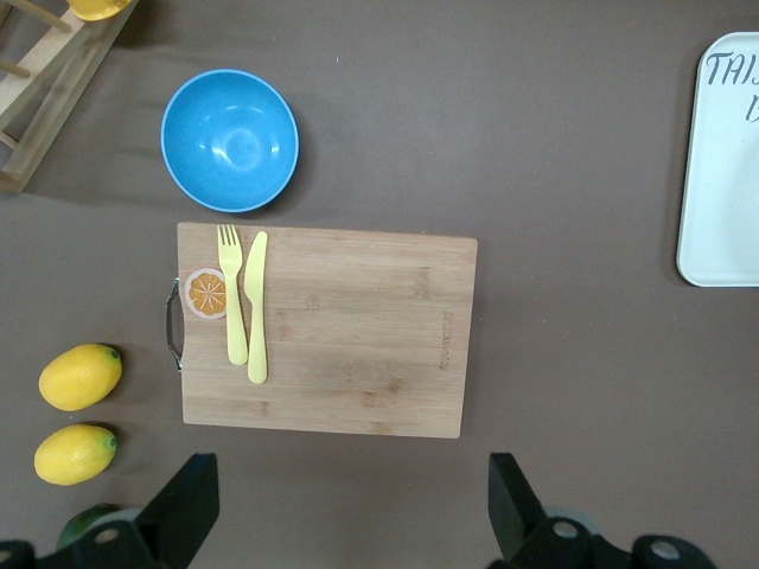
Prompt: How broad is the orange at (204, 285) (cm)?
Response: about 4.5 cm

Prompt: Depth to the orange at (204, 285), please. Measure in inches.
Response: about 19.9 in

